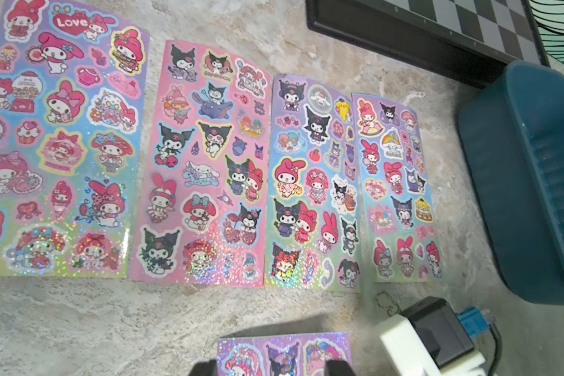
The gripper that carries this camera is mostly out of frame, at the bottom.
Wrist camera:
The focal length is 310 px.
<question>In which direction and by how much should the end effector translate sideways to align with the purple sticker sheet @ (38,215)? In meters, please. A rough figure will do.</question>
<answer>left by 0.13 meters</answer>
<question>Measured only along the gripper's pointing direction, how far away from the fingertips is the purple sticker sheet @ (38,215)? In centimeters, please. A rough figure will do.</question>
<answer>roughly 9 centimeters</answer>
